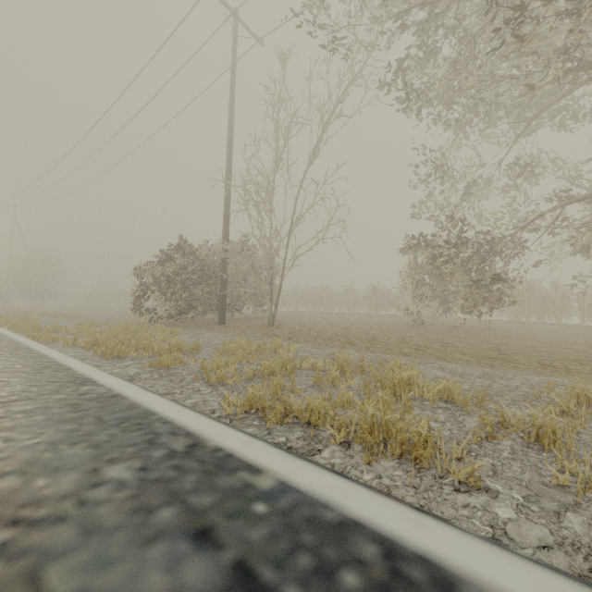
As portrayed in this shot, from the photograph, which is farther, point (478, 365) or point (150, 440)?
point (478, 365)

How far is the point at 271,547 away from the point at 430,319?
14.1m

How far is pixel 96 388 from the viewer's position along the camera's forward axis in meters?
2.28

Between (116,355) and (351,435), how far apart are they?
363 centimetres

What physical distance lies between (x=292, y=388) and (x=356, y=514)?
1717mm

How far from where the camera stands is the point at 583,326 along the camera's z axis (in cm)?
1055

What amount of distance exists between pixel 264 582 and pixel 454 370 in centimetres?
345

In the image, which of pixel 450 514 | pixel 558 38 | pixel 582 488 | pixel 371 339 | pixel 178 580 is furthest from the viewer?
pixel 371 339

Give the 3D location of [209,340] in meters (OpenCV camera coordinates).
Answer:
(-1.70, 0.88, 5.82)

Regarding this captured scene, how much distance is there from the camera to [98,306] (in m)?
30.0

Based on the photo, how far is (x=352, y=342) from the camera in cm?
682

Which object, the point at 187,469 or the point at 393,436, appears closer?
the point at 187,469

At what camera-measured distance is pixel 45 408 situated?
1.80m

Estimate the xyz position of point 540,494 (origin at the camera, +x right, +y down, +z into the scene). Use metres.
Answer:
(1.06, 0.86, 1.28)

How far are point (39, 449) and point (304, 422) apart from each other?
1412mm

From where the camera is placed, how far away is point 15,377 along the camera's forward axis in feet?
8.11

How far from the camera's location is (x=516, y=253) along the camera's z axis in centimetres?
788

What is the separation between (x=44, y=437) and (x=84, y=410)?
0.39 metres

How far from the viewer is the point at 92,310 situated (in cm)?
2223

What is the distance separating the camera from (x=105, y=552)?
78 centimetres

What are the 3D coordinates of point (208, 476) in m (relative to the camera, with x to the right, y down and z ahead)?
(-0.34, 0.70, 1.14)

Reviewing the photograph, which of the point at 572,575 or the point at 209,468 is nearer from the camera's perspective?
the point at 572,575

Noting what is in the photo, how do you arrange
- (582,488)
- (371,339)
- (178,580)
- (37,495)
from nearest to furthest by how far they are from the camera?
(178,580) → (37,495) → (582,488) → (371,339)
